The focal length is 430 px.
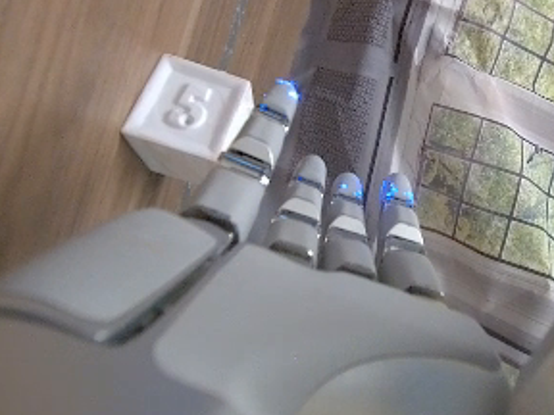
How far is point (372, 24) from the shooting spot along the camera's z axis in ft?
1.849

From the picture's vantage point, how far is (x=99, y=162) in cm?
25.9

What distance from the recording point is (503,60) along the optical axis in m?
0.516

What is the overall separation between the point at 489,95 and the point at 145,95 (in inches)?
17.11

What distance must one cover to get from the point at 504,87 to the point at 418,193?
18.2 cm

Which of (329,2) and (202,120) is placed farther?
(329,2)

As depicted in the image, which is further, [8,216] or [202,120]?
[202,120]

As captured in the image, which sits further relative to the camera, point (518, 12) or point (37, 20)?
point (518, 12)

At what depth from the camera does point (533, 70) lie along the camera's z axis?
0.515 m

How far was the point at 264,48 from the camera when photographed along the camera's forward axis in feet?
1.546

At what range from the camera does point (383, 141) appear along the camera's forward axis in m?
0.576

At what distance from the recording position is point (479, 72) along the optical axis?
52.0 cm

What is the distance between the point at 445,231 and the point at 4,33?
1.687 feet

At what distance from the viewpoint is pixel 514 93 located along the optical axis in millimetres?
516

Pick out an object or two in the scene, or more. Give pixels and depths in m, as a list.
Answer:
- white block [187,118]: 0.270 m

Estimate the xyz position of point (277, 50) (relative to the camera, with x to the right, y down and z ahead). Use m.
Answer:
(0.004, -0.176, 0.526)

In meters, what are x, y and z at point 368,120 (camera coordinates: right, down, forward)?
(0.126, -0.112, 0.576)

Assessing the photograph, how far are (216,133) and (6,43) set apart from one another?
10.4 cm
